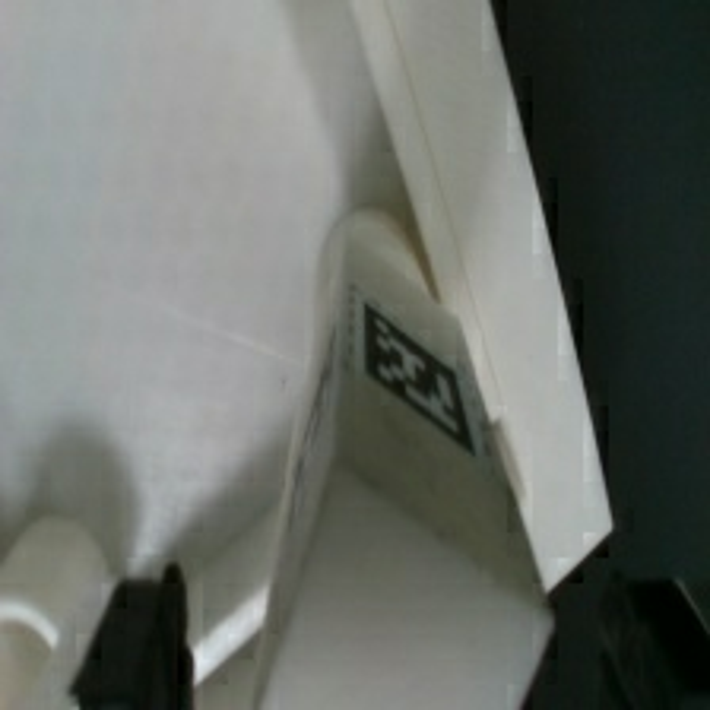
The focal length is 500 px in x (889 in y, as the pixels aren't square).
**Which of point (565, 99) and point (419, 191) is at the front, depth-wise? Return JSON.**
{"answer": "point (419, 191)"}

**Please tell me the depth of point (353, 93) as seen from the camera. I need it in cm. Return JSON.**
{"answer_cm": 14.2}

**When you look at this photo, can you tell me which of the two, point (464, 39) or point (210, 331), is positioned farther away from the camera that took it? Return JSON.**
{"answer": "point (210, 331)"}

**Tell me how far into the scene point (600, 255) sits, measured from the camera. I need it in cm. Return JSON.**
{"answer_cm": 15.6}

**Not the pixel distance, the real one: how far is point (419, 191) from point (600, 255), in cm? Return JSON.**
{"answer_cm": 6.9}

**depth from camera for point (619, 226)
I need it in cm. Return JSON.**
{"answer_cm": 15.5}

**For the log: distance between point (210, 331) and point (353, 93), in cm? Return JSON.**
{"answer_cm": 5.9}

